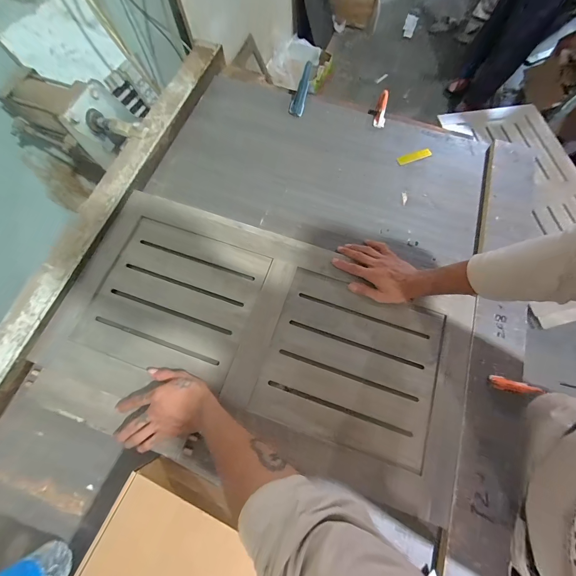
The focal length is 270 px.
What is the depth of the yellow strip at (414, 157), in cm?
65.0
